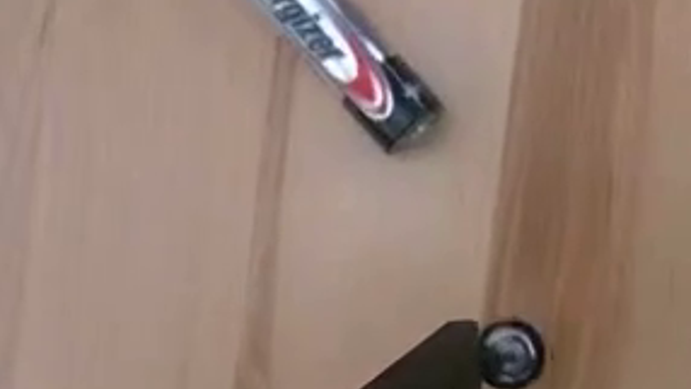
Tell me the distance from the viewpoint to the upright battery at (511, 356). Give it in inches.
The range from the camera to the upright battery at (511, 356) is 5.6 in.
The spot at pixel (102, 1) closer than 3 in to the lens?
no
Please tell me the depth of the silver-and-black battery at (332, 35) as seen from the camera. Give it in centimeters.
In camera coordinates, the silver-and-black battery at (332, 35) has a depth of 14.7 cm.
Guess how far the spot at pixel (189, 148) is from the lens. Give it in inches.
Seen from the camera, the spot at pixel (189, 148) lies at a depth of 6.5 in.
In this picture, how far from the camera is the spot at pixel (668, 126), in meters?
In this image, the depth of the spot at pixel (668, 126) is roughly 0.138 m.
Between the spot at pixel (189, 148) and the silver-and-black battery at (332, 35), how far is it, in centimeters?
The distance from the silver-and-black battery at (332, 35) to the spot at pixel (189, 148) is 3.8 cm.
